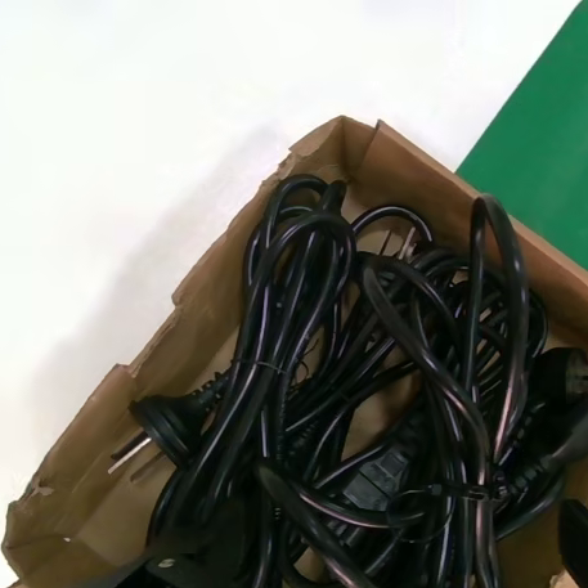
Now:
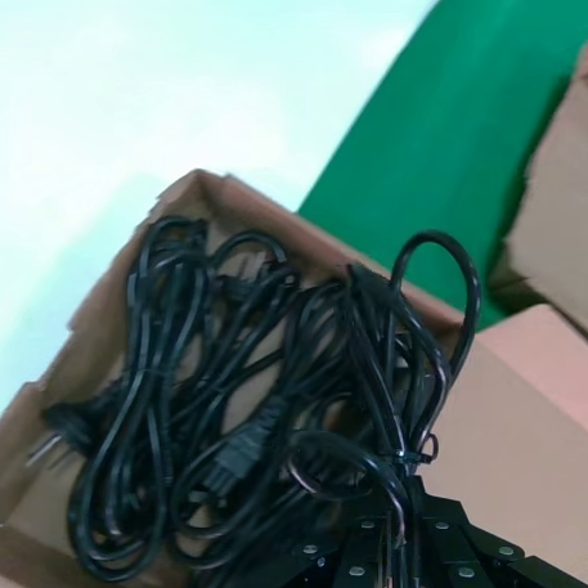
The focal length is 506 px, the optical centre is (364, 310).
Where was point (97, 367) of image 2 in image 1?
[199, 355]
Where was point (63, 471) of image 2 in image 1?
[149, 480]
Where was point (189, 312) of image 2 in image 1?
[320, 293]
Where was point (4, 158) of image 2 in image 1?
[118, 104]
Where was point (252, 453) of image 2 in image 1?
[388, 488]
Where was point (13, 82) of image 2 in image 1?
[137, 21]
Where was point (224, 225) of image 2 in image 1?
[361, 195]
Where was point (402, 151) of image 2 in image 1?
[576, 121]
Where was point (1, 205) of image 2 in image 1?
[110, 156]
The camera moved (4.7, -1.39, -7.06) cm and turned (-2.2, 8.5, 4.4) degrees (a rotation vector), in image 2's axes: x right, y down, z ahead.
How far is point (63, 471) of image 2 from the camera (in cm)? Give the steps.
Same point in image 1: (149, 480)
Lens distortion: small
With the camera's turn undone = (149, 480) rotated by (2.2, -8.5, -4.4) degrees = (72, 491)
Shift in y = 491 - 471 = 20 px
Pixels from centre = 491 - 310 = 181 px
Depth = (focal length × move down - pixels from centre × move ahead) / shift = (506 × (-1.39) - 181 × (-7.06)) / 20 = (-703.34 - (-1277.86)) / 20 = 574.52 / 20 = 28.7 cm
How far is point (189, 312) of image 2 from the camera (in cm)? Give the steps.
Same point in image 1: (320, 293)
Lens distortion: small
With the camera's turn undone = (320, 293) rotated by (2.2, -8.5, -4.4) degrees = (241, 279)
Shift in x = 241 - 189 = 52 px
Pixels from centre = 241 - 364 = -123 px
Depth = (focal length × move right - pixels from centre × move ahead) / shift = (506 × 4.7 - (-123) × (-7.06)) / 52 = (2378.2 - 868.38) / 52 = 1509.82 / 52 = 29.0 cm
